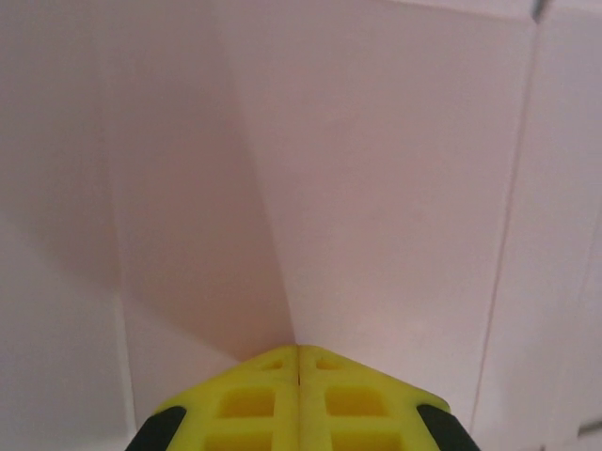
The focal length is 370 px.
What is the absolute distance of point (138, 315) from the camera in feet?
0.263

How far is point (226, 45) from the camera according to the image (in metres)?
0.073

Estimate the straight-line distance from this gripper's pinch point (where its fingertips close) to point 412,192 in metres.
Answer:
0.053

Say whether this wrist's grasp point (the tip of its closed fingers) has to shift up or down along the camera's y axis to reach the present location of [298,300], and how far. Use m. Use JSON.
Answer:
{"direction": "up", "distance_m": 0.017}

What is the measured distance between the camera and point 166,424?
0.058m

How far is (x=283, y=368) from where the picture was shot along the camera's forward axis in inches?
3.02

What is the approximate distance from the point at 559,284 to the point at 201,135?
0.410 ft

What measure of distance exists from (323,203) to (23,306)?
0.066 metres

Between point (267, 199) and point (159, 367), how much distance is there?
0.151 feet

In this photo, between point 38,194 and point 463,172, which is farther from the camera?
point 463,172

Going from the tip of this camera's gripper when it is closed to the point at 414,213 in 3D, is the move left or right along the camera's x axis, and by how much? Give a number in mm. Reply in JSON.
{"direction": "right", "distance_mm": 30}

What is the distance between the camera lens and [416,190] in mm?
96

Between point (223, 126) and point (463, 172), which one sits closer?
point (223, 126)

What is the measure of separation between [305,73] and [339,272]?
4.8 centimetres

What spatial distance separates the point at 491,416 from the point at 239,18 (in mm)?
147

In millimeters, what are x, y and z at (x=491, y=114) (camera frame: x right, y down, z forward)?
(52, -30, 98)

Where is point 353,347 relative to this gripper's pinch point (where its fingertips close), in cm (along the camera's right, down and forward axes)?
(1.5, -0.2, 0.9)

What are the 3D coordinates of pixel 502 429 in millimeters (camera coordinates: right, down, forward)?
(76, 74, 134)

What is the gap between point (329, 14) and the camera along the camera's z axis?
7.8 centimetres

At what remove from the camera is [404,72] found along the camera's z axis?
8.7 centimetres

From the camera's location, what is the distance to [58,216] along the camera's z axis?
2.78 inches

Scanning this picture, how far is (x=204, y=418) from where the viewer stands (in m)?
0.060

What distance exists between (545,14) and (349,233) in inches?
3.04

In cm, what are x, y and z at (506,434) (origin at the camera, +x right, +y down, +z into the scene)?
(7.8, 7.7, 13.5)
